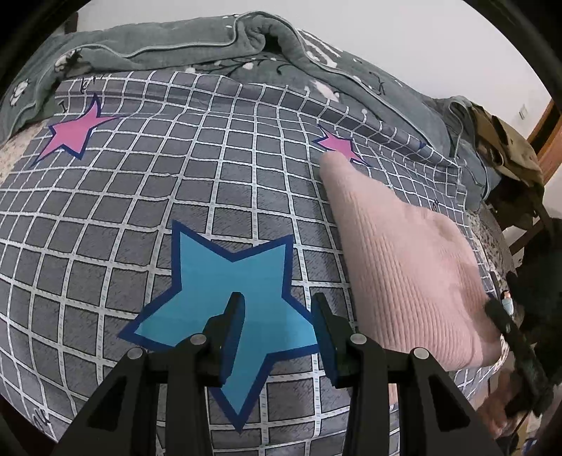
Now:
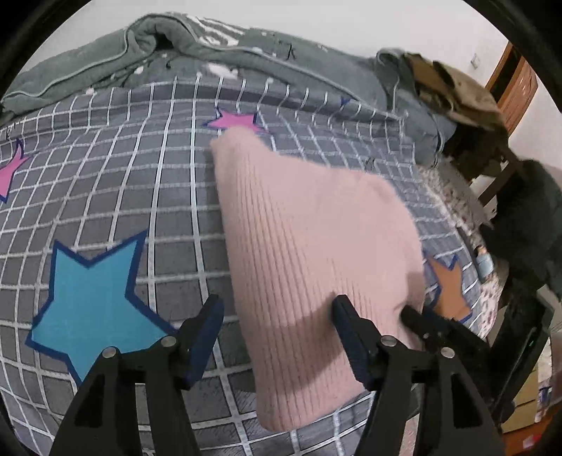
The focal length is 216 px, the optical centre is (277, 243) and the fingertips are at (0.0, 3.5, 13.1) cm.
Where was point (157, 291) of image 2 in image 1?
[312, 295]
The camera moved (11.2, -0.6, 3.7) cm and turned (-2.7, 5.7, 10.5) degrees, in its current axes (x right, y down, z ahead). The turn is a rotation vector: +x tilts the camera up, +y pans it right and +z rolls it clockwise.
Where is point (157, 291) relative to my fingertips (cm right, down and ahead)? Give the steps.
Match in image 1: (312, 295)
Lens distortion: too large to triangulate
Depth by eye ~ 14.7 cm
Right of the camera ~ -9.4 cm
Down from the camera ~ 3.7 cm
Offset = (right, down, depth) - fingertips = (-9.4, 3.7, 14.7) - (0.0, 3.5, 13.1) = (-9.4, 0.2, 1.6) cm
Would the fingertips close on that exact spot? no
